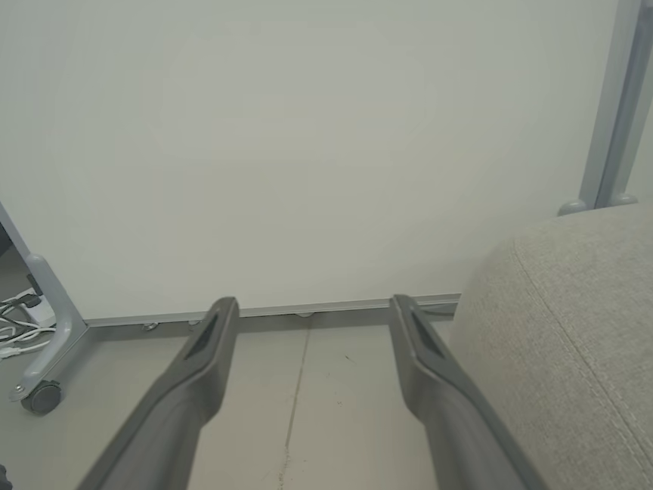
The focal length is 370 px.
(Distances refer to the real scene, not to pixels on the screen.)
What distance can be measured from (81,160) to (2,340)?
54.2cm

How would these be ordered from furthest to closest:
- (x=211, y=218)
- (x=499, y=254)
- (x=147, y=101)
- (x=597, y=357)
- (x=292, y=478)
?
1. (x=211, y=218)
2. (x=147, y=101)
3. (x=292, y=478)
4. (x=499, y=254)
5. (x=597, y=357)

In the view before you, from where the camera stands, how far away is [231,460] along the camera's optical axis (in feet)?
1.708

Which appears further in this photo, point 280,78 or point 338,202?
point 338,202

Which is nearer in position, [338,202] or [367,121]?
[367,121]

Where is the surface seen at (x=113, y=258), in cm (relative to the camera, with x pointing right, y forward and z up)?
(-40.0, 67.5, -2.6)

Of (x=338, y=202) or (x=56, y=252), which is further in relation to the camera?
(x=56, y=252)

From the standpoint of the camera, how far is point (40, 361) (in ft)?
2.148

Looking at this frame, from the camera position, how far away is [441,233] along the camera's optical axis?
632mm

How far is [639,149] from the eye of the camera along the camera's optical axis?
55.7cm

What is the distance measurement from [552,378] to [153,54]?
0.583 m

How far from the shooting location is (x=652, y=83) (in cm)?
51.5

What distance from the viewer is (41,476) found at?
1.717 feet

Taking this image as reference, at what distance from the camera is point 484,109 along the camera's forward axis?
539mm

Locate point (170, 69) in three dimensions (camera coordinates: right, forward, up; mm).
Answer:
(-217, 522, 243)

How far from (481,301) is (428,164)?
0.302m

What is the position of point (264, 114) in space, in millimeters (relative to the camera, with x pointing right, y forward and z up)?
(-91, 548, 187)

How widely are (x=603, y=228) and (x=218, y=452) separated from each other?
0.557 m

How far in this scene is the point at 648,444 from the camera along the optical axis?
0.519 feet

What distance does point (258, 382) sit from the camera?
0.650m

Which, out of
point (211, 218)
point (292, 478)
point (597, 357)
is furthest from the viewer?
point (211, 218)

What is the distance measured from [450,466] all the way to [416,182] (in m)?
0.557

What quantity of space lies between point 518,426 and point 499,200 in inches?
17.43
